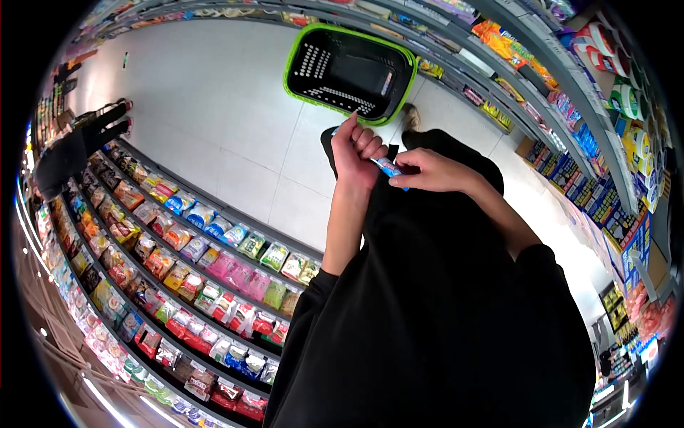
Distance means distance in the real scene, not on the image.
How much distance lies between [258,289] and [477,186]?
1582mm

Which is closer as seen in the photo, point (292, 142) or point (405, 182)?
point (405, 182)

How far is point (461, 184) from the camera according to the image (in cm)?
29.3

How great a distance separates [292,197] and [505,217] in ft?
4.89

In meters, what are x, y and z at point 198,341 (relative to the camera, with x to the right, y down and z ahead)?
(-0.964, 0.748, 1.002)

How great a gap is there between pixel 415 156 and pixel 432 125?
101.4 cm

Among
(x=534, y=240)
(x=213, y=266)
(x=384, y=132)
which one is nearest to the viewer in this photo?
(x=534, y=240)

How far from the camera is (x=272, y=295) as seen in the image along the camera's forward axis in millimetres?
1493

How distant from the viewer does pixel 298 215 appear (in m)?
1.68

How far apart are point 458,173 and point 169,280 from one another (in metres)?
1.73

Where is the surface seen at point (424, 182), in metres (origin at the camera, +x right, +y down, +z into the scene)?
(0.114, -0.062, 0.318)

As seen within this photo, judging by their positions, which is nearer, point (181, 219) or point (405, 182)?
point (405, 182)

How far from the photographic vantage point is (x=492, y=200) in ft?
0.94

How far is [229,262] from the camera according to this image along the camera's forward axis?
1.48 meters

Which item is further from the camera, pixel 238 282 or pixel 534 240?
pixel 238 282

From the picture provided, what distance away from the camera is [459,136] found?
114.0 centimetres

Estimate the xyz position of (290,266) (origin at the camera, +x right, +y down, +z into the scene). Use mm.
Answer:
(-480, 344, 1710)

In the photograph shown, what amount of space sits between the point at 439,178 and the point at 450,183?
0.02 m

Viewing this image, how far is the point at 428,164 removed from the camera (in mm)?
316

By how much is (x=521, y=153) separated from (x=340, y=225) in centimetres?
145.8

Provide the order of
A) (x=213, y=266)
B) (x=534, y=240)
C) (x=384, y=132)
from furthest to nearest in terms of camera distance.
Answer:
(x=213, y=266) → (x=384, y=132) → (x=534, y=240)

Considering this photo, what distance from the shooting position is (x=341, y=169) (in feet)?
1.09

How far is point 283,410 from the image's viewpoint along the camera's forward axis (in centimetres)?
17.0
